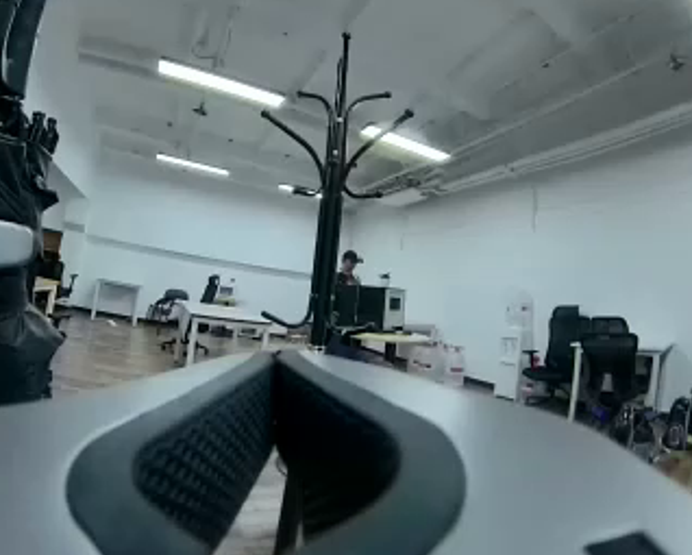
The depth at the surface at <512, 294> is 14 feet.
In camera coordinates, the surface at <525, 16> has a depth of 8 feet.
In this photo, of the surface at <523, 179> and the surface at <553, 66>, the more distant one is the surface at <523, 179>.
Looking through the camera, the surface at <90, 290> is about 17 feet away.
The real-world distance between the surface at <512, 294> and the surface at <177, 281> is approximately 18 feet.
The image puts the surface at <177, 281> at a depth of 19 feet.
